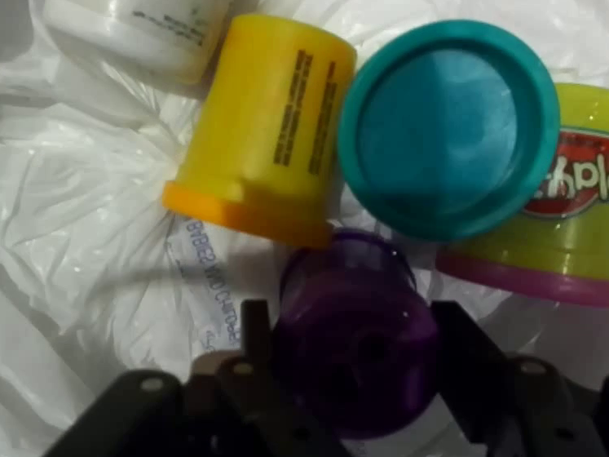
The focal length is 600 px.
i need the depth for the surface at x=548, y=185

0.163 meters

i need the depth for the surface at x=423, y=316

0.147 meters

i need the depth for the surface at x=93, y=244

0.189 meters

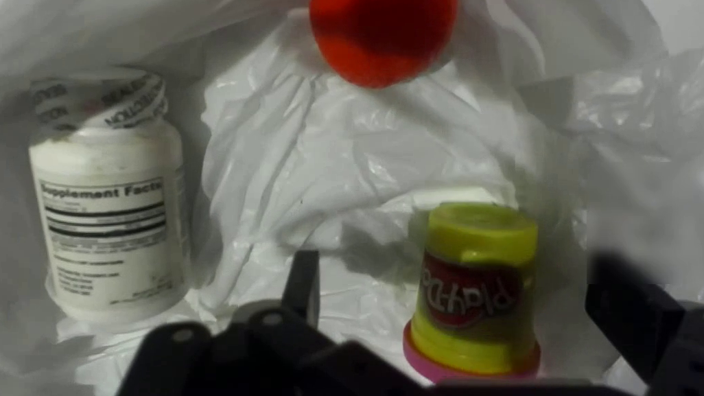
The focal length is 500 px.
i need the depth for the surface at x=281, y=169

0.192 meters

i need the depth for the surface at x=519, y=194

0.181 meters

i need the depth for the surface at x=111, y=237

0.161 meters

